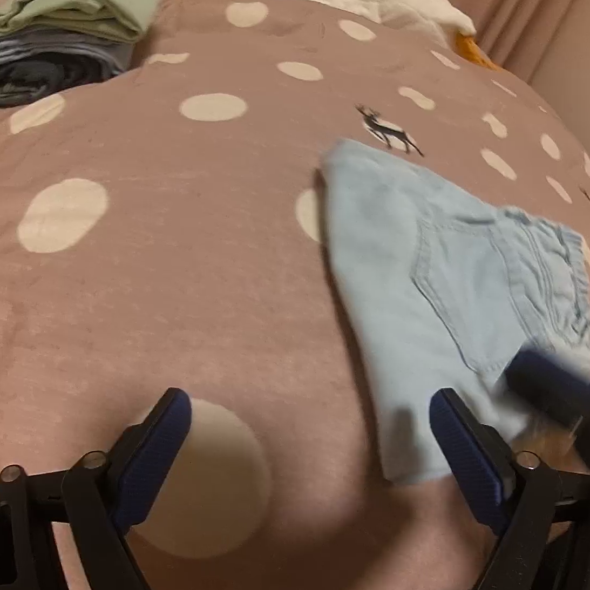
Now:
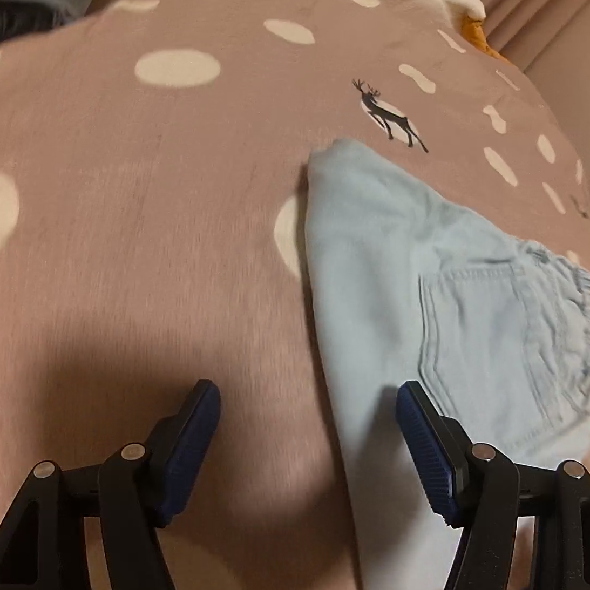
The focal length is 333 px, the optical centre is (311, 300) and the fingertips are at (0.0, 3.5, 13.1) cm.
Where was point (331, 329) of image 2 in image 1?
[345, 272]
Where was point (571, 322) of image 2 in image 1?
[555, 269]
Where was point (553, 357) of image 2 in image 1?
[540, 299]
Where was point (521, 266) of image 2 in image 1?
[498, 226]
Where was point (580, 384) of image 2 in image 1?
[573, 324]
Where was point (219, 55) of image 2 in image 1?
[244, 96]
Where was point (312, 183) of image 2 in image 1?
[325, 174]
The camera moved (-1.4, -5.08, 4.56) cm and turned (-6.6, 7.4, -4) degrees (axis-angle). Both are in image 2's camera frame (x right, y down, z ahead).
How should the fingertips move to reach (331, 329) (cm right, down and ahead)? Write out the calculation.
Match in image 1: (345, 272)
Lens distortion: small
With the camera's turn undone = (345, 272) rotated by (6.6, -7.4, 4) degrees = (305, 234)
Shift in y = 234 − 329 = -95 px
Pixels from centre = 234 − 300 = -66 px
Depth = (focal length × move down − pixels from centre × move ahead) ÷ shift = (333 × (-5.08) − (-66) × 4.56) ÷ (-95) = (-1691.64 − (-300.96)) ÷ (-95) = -1390.68 ÷ (-95) = 14.6 cm
Right of the camera = (x − centre x) × depth ÷ focal length = (331 − 311) × 14.6 ÷ 333 = 0.9 cm
Down from the camera = (y − centre y) × depth ÷ focal length = (329 − 300) × 14.6 ÷ 333 = 1.3 cm
Offset = (right, down, depth) − fingertips = (0.9, 1.3, 14.6) − (0.0, 3.5, 13.1) = (0.9, -2.2, 1.5) cm
Between the fingers? no
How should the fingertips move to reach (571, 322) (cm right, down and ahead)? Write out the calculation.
Match in image 1: (555, 269)
Lens distortion: too large to triangulate
Estimated depth ≈ 18.8 cm
Right of the camera ≈ 19.0 cm
Down from the camera ≈ 1.6 cm
Offset = (right, down, depth) − fingertips = (19.0, 1.6, 18.8) − (0.0, 3.5, 13.1) = (19.0, -1.9, 5.7) cm
Between the fingers? no
